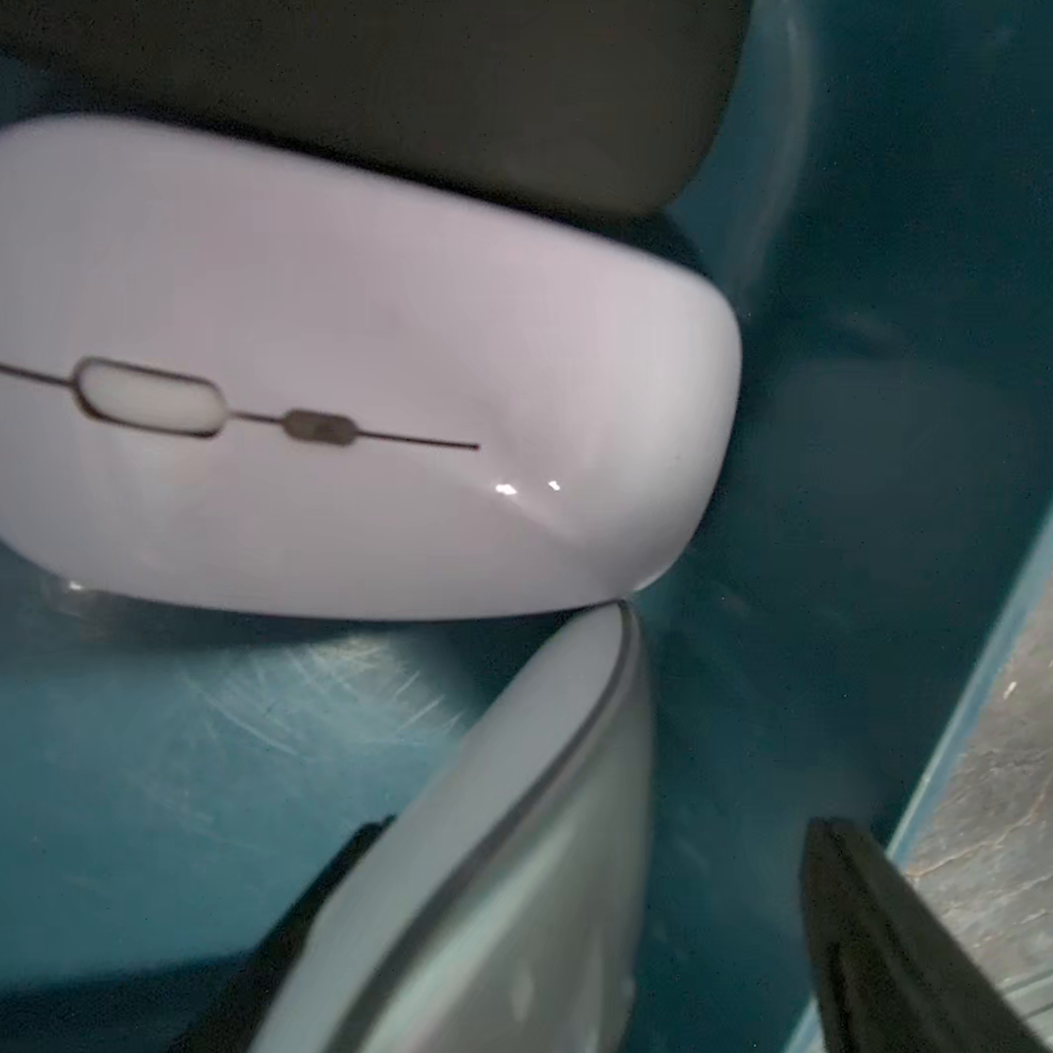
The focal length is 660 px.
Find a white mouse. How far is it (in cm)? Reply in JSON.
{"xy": [335, 368], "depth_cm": 8.2}
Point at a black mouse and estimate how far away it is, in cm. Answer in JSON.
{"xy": [356, 40], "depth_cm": 7.2}
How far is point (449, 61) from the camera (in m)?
0.076
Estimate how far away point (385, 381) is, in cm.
8.4
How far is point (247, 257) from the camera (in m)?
0.076
